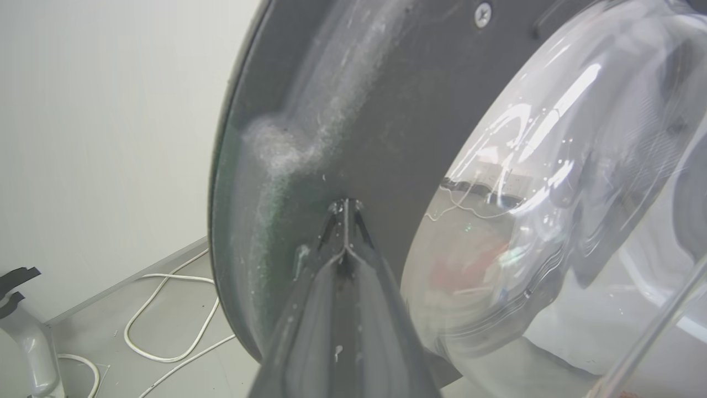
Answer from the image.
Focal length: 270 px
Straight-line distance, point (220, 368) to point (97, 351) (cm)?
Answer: roughly 30.8 cm
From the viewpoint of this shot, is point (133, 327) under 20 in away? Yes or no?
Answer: no
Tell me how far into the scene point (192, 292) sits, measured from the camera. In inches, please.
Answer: roughly 28.7 in
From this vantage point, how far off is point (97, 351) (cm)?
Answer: roughly 58.9 cm
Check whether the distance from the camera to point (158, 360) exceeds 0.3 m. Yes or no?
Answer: yes
